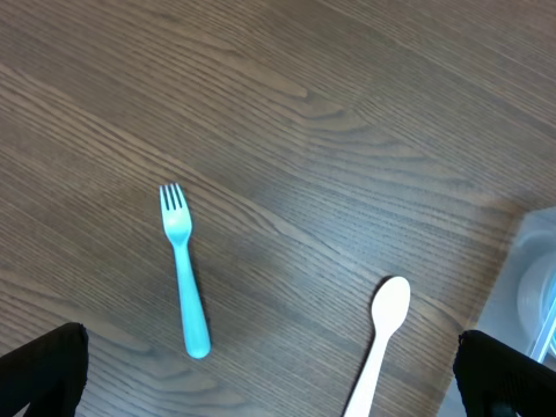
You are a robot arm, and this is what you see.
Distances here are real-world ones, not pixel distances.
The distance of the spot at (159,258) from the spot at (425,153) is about 275 millimeters.
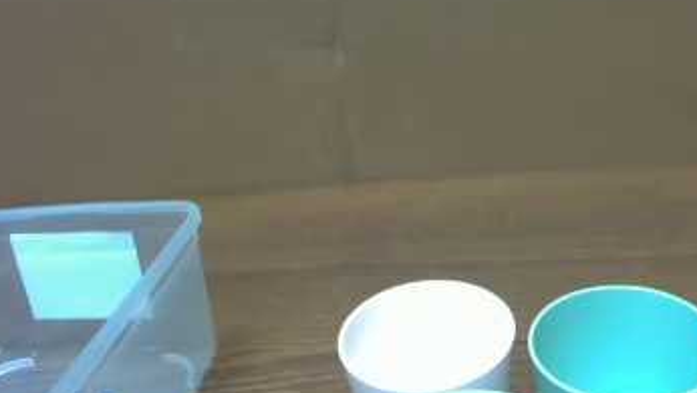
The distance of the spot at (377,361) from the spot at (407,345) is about 19 millimeters.
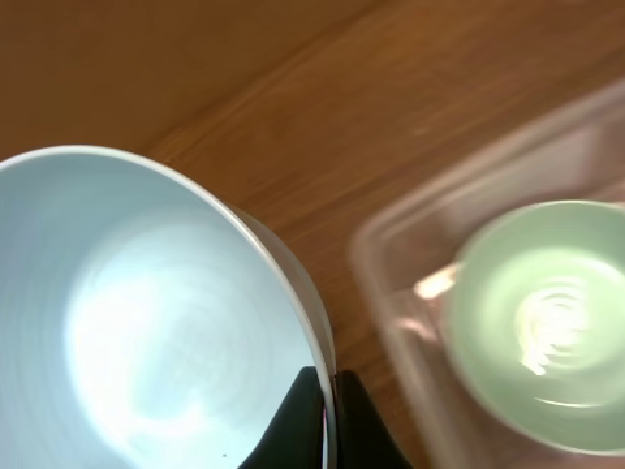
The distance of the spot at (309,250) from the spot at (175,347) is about 198 millimeters.
